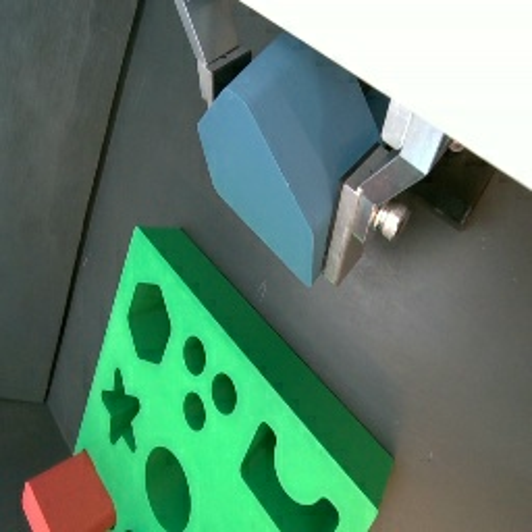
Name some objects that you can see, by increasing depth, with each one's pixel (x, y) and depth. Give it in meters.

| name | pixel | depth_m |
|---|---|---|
| green shape sorter board | [200, 416] | 0.254 |
| red block | [71, 495] | 0.288 |

